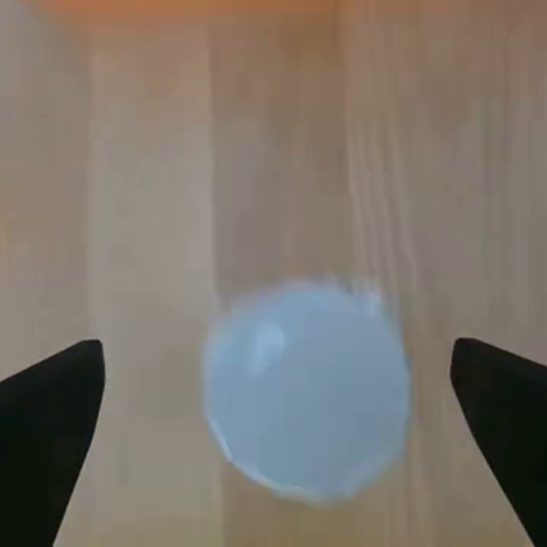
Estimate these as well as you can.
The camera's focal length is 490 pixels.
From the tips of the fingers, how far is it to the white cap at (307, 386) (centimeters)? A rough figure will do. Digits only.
1

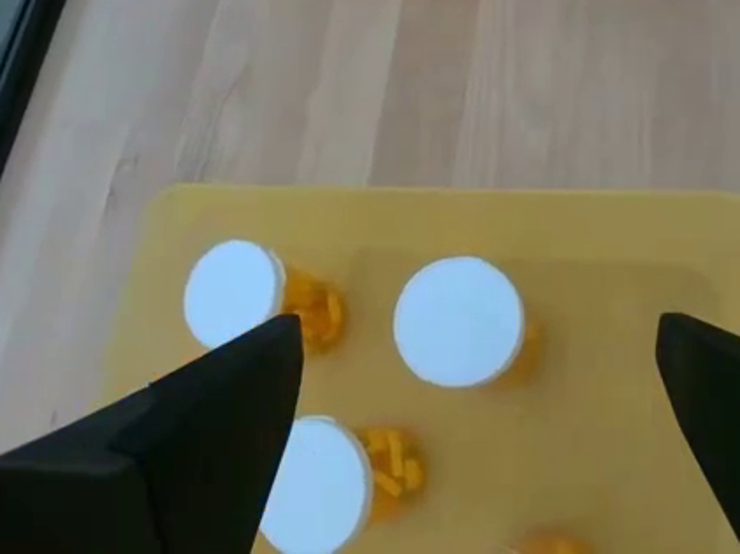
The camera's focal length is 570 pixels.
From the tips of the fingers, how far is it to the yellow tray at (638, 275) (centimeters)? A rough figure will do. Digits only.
15

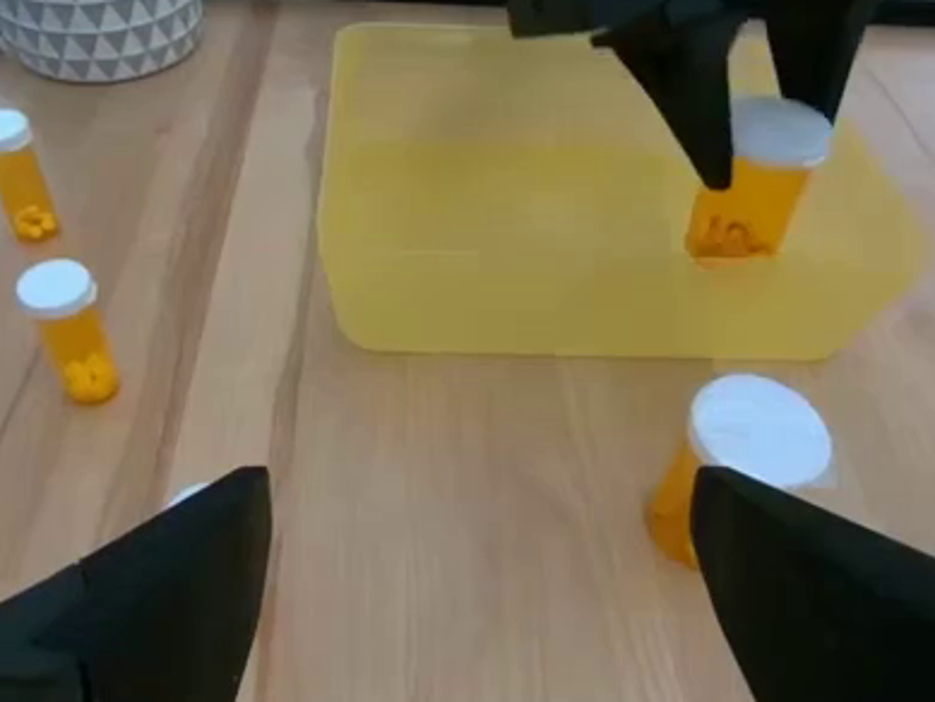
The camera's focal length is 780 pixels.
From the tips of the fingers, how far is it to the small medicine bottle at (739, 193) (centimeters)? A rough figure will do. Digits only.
26

